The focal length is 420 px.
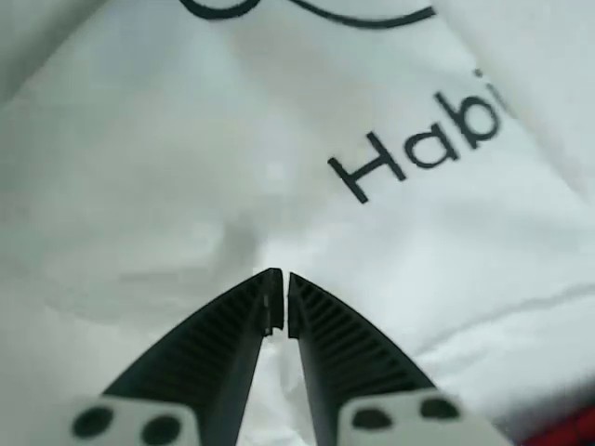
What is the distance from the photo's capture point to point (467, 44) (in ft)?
0.433

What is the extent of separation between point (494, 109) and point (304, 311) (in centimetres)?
9.1

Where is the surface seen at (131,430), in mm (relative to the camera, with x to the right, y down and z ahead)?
(-29, 34, 69)

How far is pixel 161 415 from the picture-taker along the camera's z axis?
73 millimetres

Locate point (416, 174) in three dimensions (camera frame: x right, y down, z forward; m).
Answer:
(0.038, -0.017, 0.146)

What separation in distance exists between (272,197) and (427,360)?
95 millimetres

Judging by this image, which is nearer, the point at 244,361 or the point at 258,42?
the point at 244,361

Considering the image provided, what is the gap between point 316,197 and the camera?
149 mm

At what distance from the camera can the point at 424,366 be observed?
0.176 meters

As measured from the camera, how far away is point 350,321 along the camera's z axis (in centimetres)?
10.6

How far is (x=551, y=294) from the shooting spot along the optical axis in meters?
0.163

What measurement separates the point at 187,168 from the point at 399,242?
8.1cm

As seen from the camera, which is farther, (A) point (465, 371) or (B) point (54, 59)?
(A) point (465, 371)

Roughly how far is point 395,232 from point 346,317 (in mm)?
55

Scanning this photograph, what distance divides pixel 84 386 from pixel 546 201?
7.88 inches

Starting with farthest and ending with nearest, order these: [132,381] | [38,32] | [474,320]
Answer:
[474,320] → [38,32] → [132,381]

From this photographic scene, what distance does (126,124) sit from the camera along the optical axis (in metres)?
0.140

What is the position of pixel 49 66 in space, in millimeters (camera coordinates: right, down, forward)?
(-81, -49, 132)

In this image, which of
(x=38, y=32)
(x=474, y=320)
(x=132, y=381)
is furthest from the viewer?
(x=474, y=320)

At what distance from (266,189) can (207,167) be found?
0.021 metres

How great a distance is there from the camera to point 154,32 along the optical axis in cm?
12.8

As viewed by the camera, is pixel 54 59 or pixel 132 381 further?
pixel 54 59

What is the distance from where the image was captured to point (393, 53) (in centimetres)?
13.2
